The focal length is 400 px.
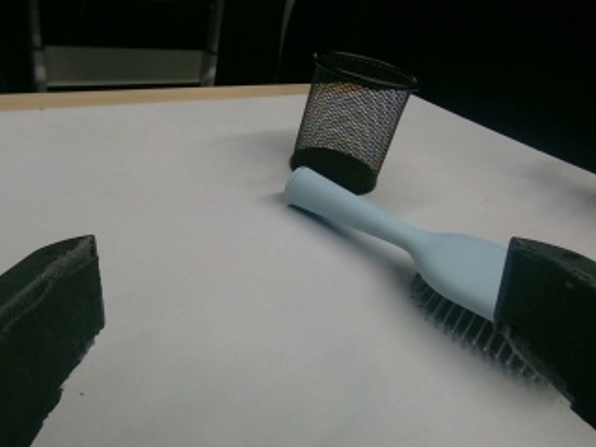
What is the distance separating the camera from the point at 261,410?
171mm

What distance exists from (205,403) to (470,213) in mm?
310

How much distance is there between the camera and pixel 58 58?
57.11 inches

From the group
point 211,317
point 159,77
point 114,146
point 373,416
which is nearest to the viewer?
point 373,416

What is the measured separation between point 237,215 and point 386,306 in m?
0.119

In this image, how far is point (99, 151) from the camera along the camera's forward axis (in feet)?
1.024

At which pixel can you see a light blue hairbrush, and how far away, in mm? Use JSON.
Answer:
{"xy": [412, 241], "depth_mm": 260}

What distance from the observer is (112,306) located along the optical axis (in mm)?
194

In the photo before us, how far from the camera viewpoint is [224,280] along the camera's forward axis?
23.0cm

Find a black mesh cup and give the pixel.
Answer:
[351,120]

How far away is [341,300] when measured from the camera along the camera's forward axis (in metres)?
0.243

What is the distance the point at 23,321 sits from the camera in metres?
0.057

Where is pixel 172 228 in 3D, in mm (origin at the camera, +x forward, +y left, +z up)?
(257, 82, -3)

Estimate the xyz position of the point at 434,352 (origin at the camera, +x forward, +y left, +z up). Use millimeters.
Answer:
(228, -74, -71)

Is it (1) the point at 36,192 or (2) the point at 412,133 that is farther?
(2) the point at 412,133

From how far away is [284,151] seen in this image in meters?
0.401

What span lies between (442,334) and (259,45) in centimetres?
202.9

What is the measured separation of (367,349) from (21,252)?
193 millimetres

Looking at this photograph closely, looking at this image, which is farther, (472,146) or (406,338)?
(472,146)
